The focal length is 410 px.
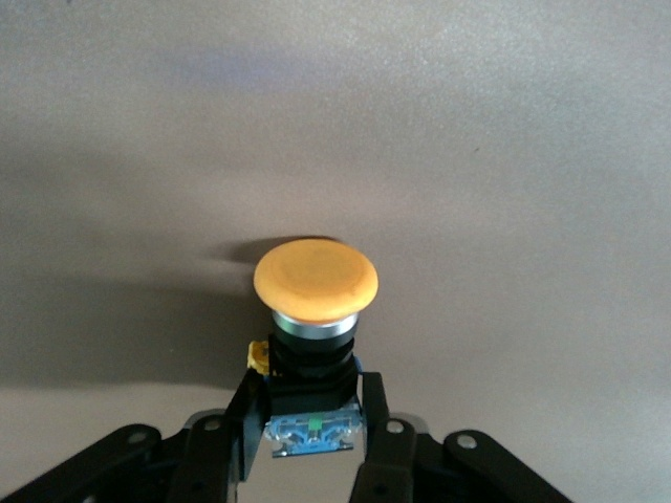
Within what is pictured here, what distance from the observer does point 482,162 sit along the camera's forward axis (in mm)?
141

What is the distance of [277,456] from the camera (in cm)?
14.7

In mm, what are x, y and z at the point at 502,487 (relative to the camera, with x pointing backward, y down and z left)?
(-91, 52, -37)

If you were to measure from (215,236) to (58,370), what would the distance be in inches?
3.12

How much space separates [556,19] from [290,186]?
9.6 cm

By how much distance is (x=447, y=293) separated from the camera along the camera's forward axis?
0.166 meters

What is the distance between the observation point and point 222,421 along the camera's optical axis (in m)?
0.119

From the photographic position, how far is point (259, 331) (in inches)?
6.16

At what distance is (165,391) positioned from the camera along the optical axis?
0.161m

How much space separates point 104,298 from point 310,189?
7.9 centimetres

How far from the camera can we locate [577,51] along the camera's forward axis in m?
0.129

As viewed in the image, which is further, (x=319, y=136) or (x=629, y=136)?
(x=629, y=136)

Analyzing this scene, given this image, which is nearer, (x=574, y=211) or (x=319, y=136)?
(x=319, y=136)

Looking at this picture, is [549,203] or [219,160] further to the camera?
[549,203]

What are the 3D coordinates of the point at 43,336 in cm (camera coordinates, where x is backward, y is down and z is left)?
(-13.9, 2.8, 10.2)

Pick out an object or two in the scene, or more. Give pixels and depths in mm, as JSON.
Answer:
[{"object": "button", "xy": [316, 315], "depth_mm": 116}]

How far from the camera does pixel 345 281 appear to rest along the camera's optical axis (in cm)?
12.2

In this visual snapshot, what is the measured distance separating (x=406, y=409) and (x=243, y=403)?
0.093 m
